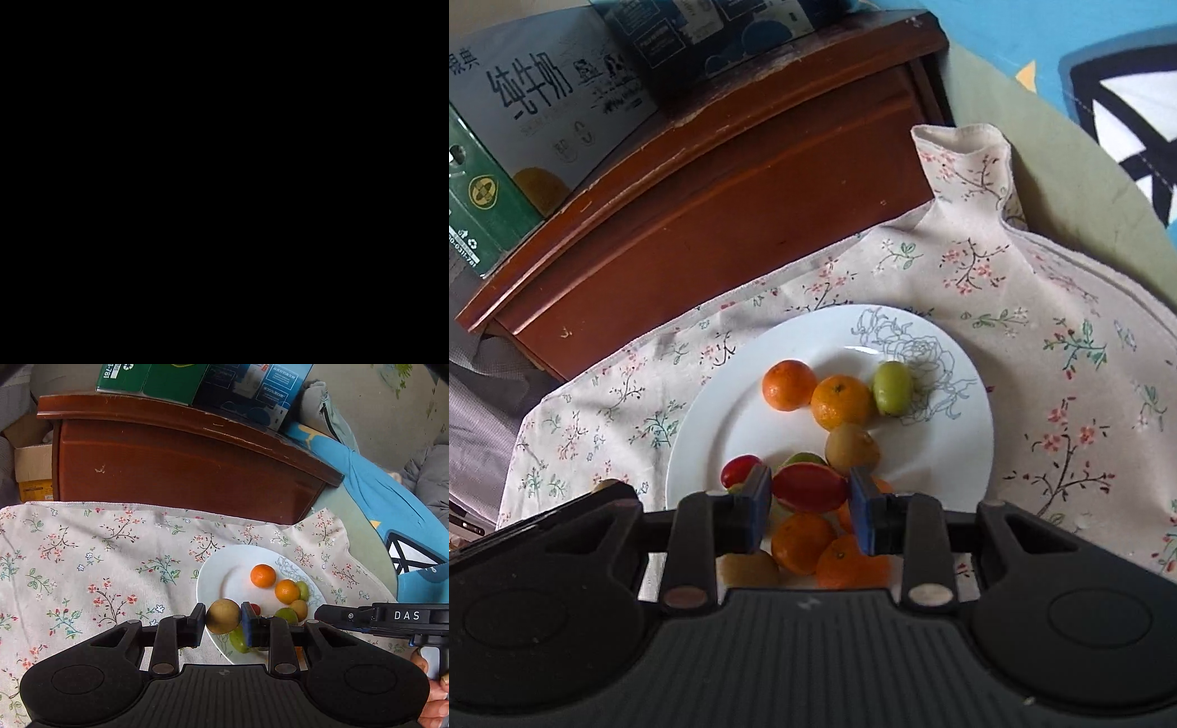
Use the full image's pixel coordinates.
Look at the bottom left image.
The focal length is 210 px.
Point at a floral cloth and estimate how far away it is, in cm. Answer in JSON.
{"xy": [84, 560], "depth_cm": 19.9}
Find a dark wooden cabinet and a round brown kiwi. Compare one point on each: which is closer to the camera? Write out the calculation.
Dark wooden cabinet: at (180, 473), depth ≈ 25.9 cm
Round brown kiwi: at (223, 616), depth ≈ 14.4 cm
Depths: 14.4 < 25.9
Closer to the camera: round brown kiwi
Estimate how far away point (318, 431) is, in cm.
40.6
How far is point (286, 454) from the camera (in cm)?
26.5
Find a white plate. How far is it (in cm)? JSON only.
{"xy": [224, 571], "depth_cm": 26.4}
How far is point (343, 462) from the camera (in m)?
0.336
